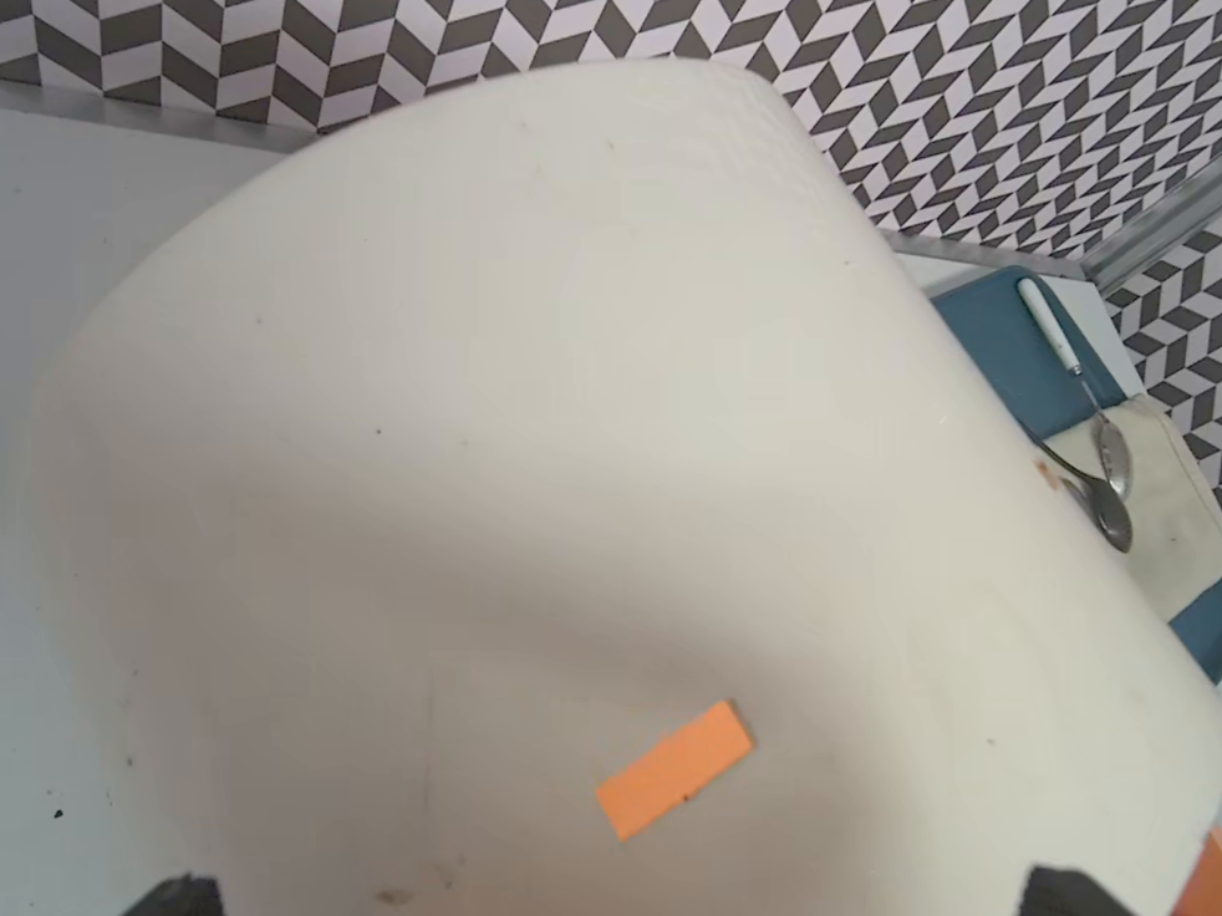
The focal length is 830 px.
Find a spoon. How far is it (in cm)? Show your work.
Pixel: (1110, 443)
Edges: (1031, 279), (1129, 490)
Apparent size = sqrt((1129 - 1031)^2 + (490 - 279)^2) = 233 px
Actual size: about 17.0 cm
Distance from the camera = focal length * actual size / apparent size = 830 * 17.0 / 233 = 60.6 cm
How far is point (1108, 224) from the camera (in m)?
0.730
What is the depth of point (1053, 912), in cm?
8.4
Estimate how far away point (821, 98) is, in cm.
53.2
